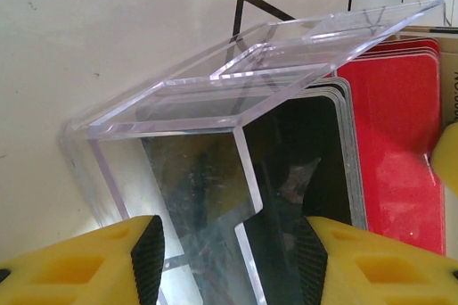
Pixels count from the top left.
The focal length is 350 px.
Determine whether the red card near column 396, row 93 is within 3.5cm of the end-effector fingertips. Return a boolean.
False
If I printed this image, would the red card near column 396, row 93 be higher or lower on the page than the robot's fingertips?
Higher
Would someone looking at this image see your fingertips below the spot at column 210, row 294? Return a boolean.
False
